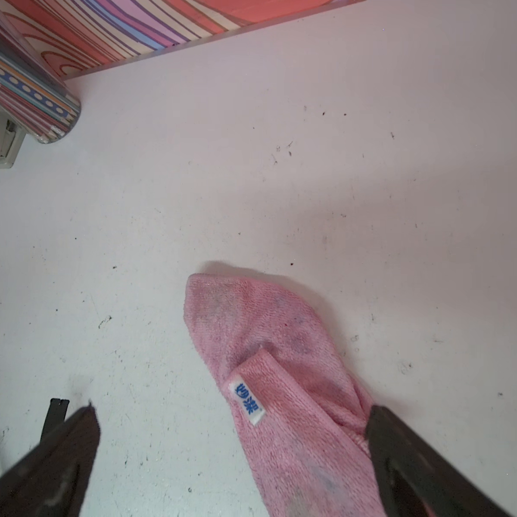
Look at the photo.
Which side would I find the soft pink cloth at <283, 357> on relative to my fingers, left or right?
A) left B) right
B)

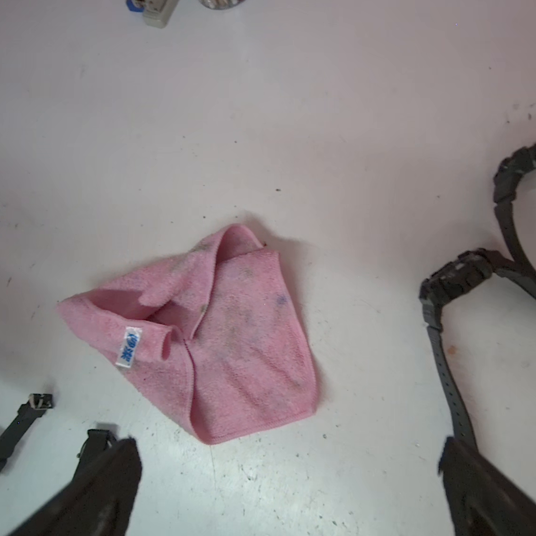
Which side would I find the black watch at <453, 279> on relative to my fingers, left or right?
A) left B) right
B)

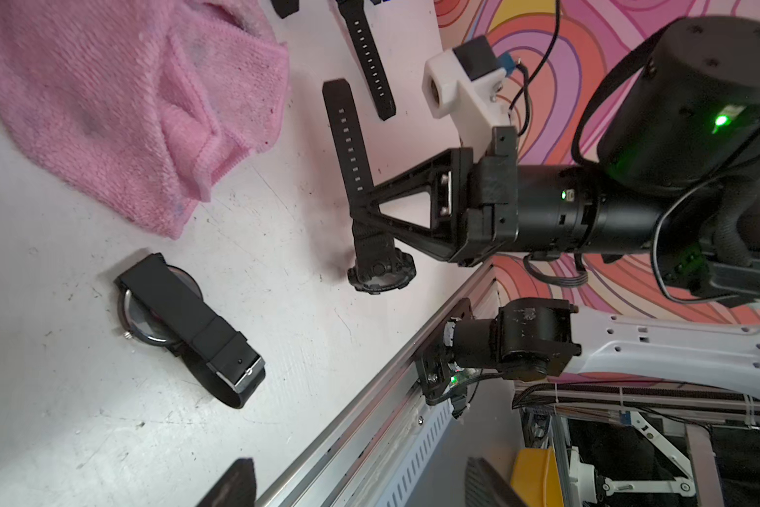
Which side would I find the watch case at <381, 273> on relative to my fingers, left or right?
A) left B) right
B)

